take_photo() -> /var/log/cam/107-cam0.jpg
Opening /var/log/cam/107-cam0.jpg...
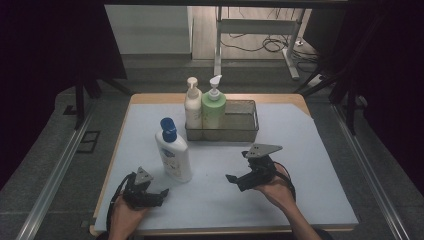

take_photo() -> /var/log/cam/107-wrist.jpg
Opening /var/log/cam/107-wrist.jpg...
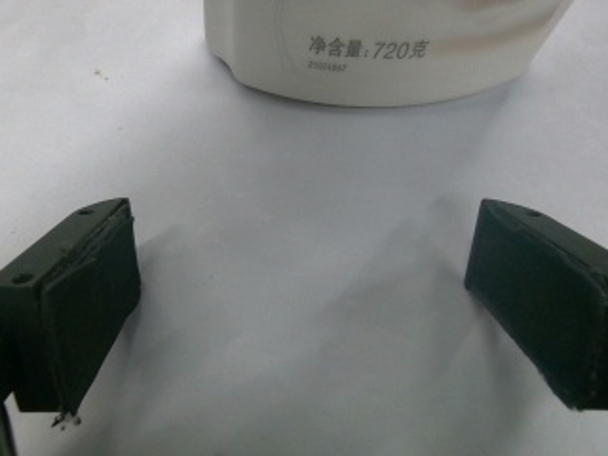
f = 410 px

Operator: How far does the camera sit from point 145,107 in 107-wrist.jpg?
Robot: Roughly 12.2 cm.
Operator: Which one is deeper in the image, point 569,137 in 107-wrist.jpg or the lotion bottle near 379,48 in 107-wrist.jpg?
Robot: The farther one is point 569,137 in 107-wrist.jpg.
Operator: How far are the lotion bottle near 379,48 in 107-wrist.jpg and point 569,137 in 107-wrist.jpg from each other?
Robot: That's roughly 6.9 cm.
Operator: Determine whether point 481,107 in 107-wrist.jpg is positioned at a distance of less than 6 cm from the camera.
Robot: No
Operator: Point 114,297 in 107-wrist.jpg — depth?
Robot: Somewhere near 8.0 cm.
